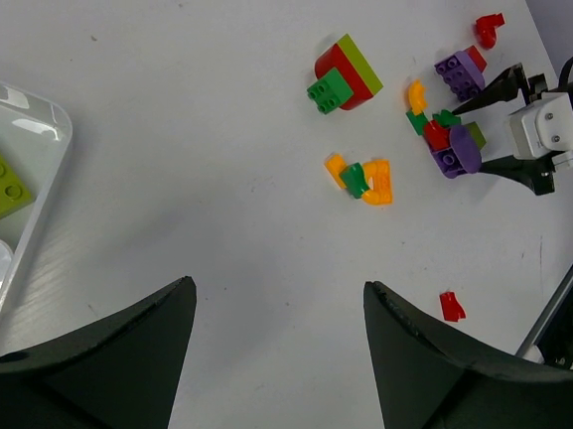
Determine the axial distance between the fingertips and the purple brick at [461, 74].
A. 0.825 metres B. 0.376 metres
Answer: B
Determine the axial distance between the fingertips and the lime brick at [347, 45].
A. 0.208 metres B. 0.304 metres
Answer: B
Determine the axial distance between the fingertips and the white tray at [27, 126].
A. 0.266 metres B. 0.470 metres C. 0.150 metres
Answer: C
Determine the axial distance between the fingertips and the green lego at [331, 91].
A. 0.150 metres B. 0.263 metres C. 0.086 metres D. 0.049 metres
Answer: B
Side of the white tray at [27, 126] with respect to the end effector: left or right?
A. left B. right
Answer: A
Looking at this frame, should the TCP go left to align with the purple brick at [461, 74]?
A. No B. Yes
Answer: A
